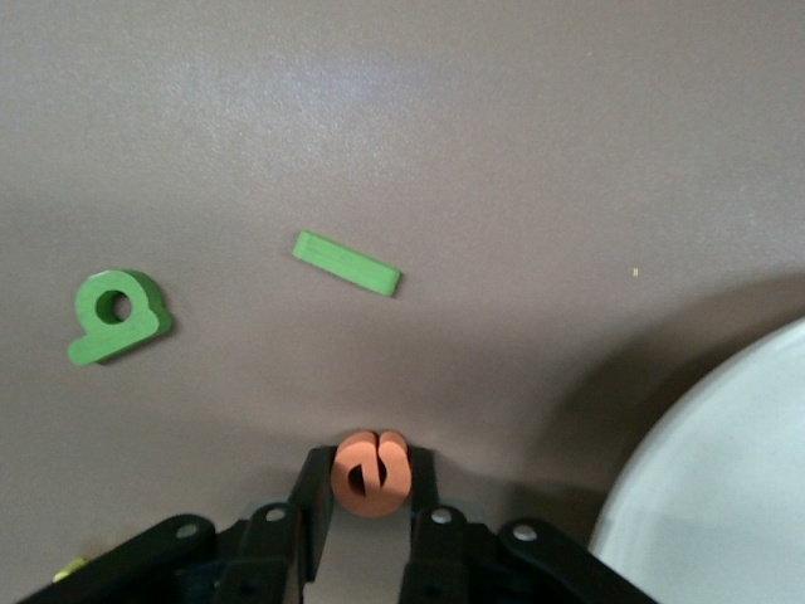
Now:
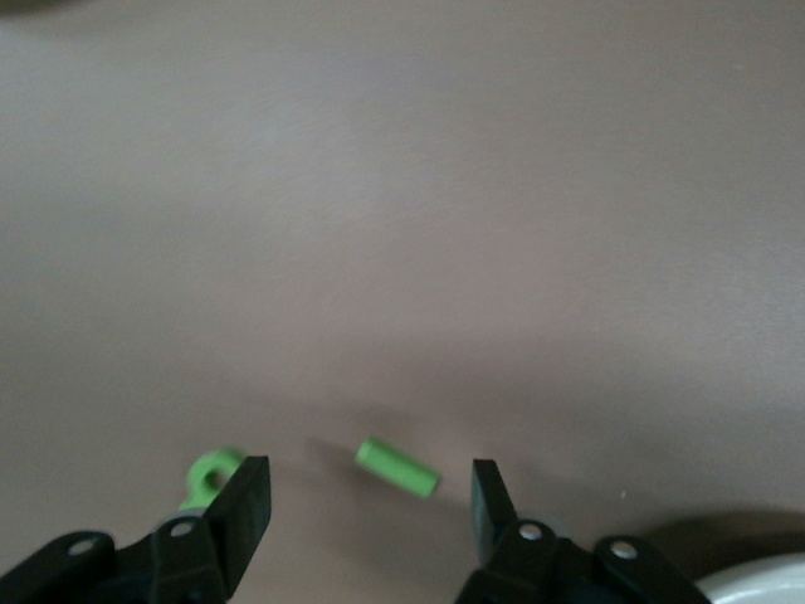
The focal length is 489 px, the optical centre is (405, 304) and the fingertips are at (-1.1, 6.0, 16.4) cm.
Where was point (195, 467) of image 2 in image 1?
[85, 288]
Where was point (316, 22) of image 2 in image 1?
out of view
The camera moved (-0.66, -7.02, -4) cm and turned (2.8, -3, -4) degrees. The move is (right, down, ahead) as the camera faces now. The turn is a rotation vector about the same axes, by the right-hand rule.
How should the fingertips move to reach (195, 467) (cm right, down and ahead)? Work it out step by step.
In image 1: (85, 288)
Lens distortion: small
Corrected for the turn = (85, 288) rotated by (-2.8, 3, 4) degrees = (122, 291)
Shift in y = 291 - 467 = -176 px
Pixels from centre = 291 - 304 = -13 px
Depth = (focal length * move down - pixels from centre * move ahead) / shift = (489 * (-7.02) - (-13) * (-4)) / (-176) = (-3432.78 - 52) / (-176) = -3484.78 / (-176) = 19.8 cm
Right of the camera = (x - centre x) * depth / focal length = (195 - 405) * 19.8 / 489 = -8.5 cm
Down from the camera = (y - centre y) * depth / focal length = (467 - 304) * 19.8 / 489 = 6.6 cm
From the fingertips = (right, down, depth) - fingertips = (-8.5, 6.6, 19.8) - (-1.1, 6.0, 16.4) = (-7.4, 0.6, 3.4) cm
Between the fingers? no
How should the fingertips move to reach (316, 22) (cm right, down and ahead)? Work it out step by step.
In image 1: out of view, so can't triangulate
Depth: about 18.5 cm
Right of the camera = (x - centre x) * depth / focal length = (316 - 405) * 18.5 / 489 = -3.4 cm
Down from the camera = (y - centre y) * depth / focal length = (22 - 304) * 18.5 / 489 = -10.7 cm
From the fingertips = (right, down, depth) - fingertips = (-3.4, -10.7, 18.5) - (-1.1, 6.0, 16.4) = (-2.3, -16.7, 2.1) cm
Between the fingers? no
